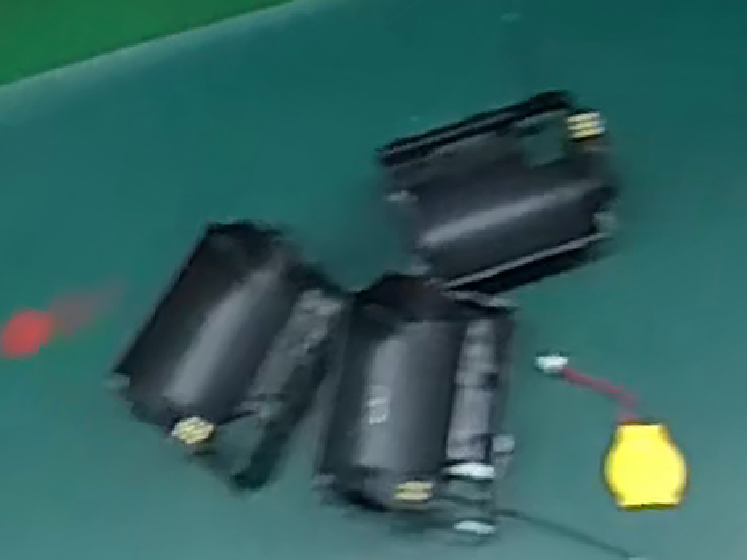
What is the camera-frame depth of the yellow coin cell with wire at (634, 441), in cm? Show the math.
Opposite edges: (559, 354), (650, 508)
Physical span across the view ≈ 5.6 cm
Span in pixels = √((650 - 559)² + (508 - 354)²) = 179 px
Focal length ≈ 1270 px
Distance from the camera = focal length × physical span / span in pixels = 1270 × 5.6 / 179 = 39.7 cm
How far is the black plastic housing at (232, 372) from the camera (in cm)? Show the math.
Opposite edges: (300, 252), (175, 442)
Physical span across the view ≈ 7.5 cm
Span in pixels = √((300 - 175)² + (442 - 252)²) = 227 px
Distance from the camera = focal length × physical span / span in pixels = 1270 × 7.5 / 227 = 42.0 cm
